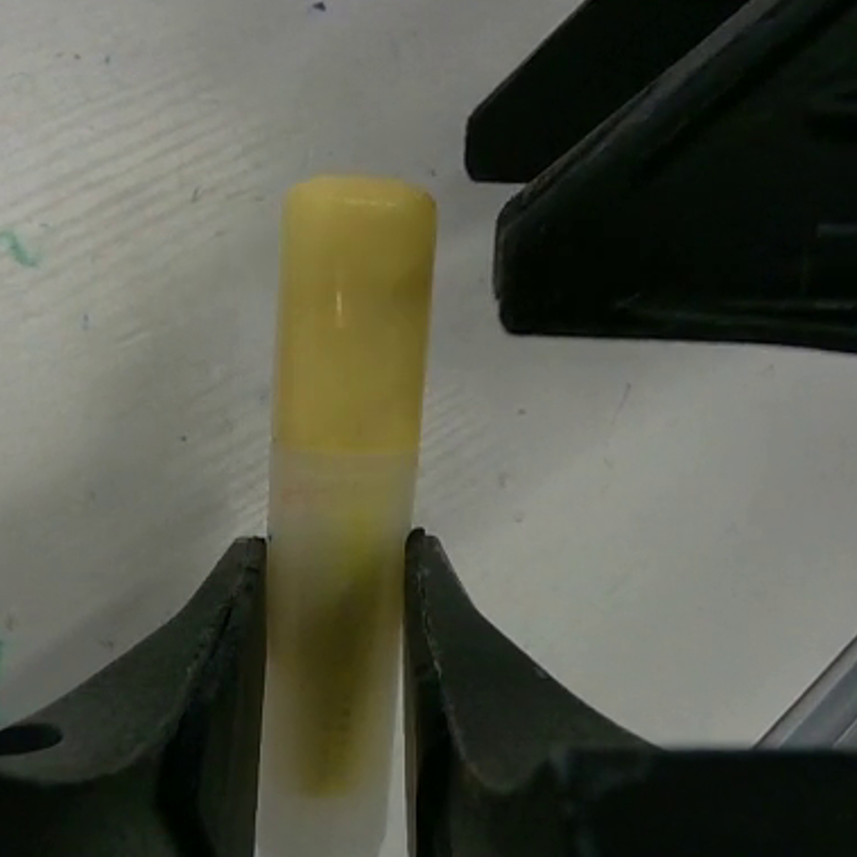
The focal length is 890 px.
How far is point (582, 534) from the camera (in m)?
0.244
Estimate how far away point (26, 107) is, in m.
0.183
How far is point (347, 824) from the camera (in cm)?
15.2
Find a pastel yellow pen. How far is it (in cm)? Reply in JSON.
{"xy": [358, 236], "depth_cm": 12.7}
